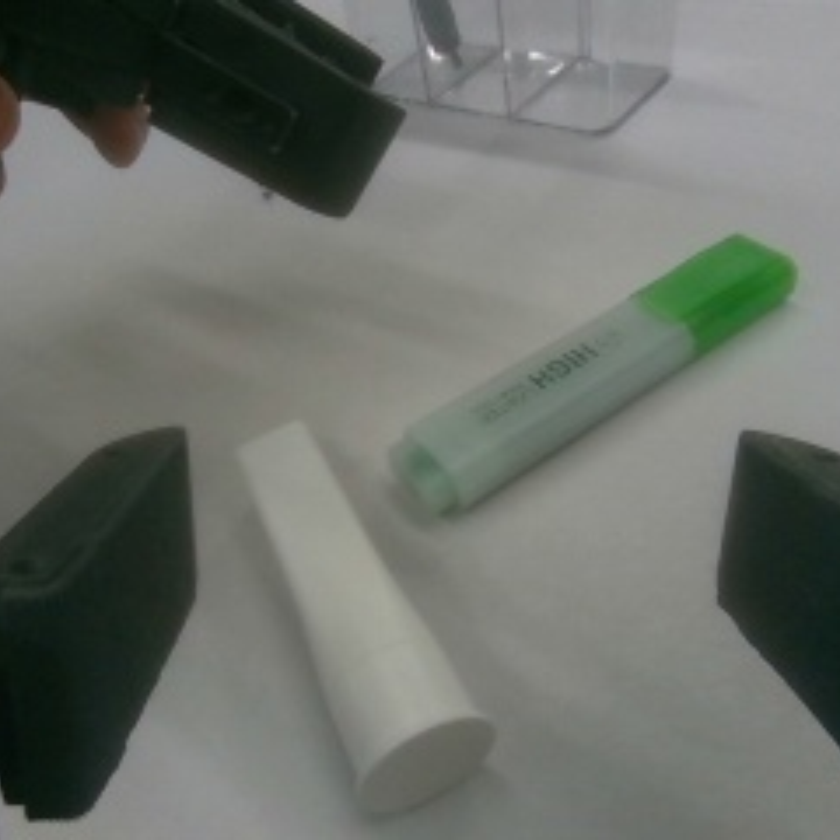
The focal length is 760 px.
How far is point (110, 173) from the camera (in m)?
0.350
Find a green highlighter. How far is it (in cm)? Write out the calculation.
Pixel: (593, 372)
Endpoints: (571, 334), (617, 408)
Apparent size = √((617 − 571)² + (408 − 334)²) = 87 px
True size ≈ 2.2 cm
Depth = focal length × true size / apparent size = 760 × 2.2 / 87 = 19.2 cm
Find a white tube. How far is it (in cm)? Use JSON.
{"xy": [358, 614], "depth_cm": 14.6}
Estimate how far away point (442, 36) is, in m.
0.303
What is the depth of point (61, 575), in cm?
6.7
